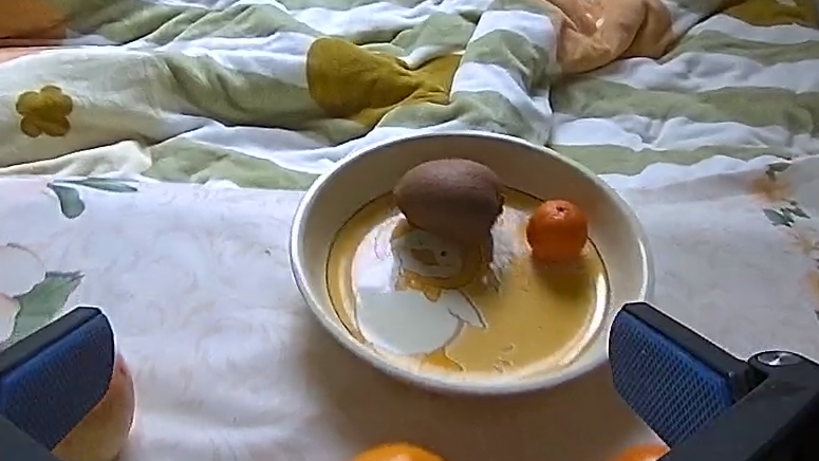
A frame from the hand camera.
spatial distance the kiwi at (x=450, y=200) to the cream plate at (x=614, y=276) = 10.2cm
estimated width of the kiwi = 5.8cm
